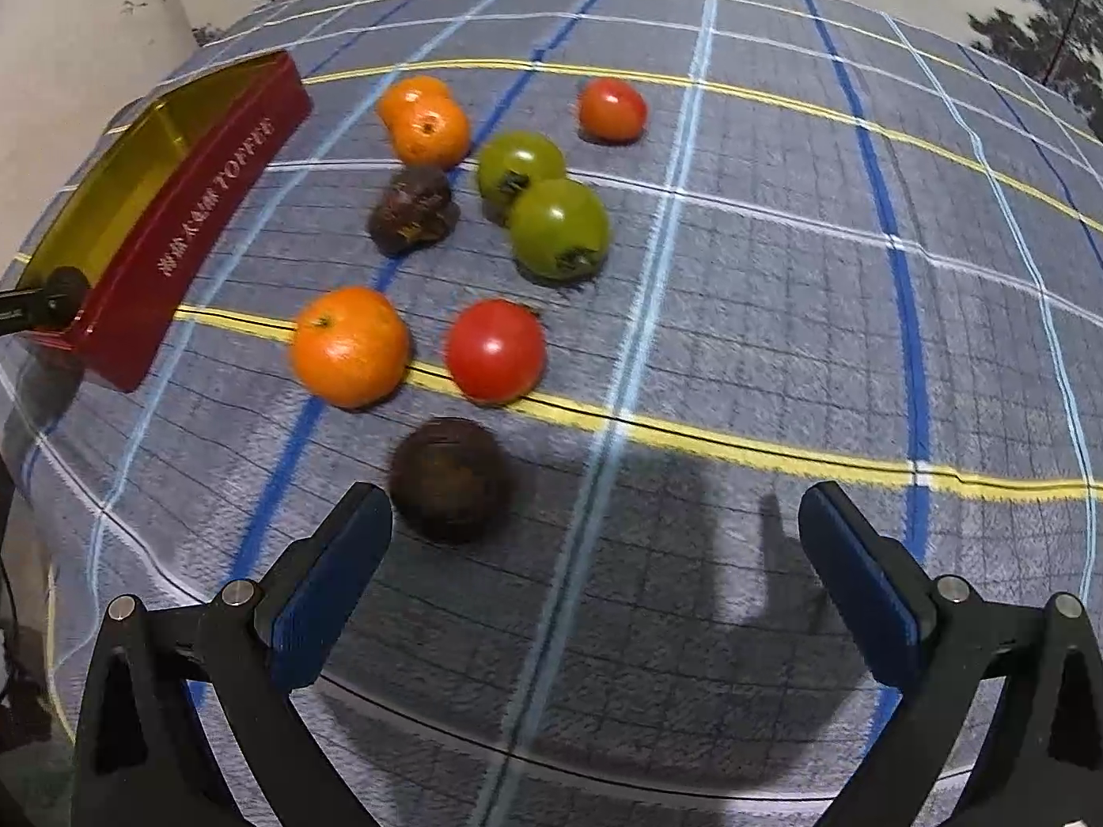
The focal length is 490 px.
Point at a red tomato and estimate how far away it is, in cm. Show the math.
Location: (495, 345)
Edge pixels: (495, 299), (495, 404)
Span in the image = 404 - 299 = 105 px
Actual span ~ 3.1 cm
Depth = focal length * actual span / span in the image = 490 * 3.1 / 105 = 14.5 cm
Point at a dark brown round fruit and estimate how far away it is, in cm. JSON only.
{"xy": [447, 473], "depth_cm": 12.1}
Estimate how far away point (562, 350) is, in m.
0.164
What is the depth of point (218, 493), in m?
0.133
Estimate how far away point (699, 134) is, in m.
0.231
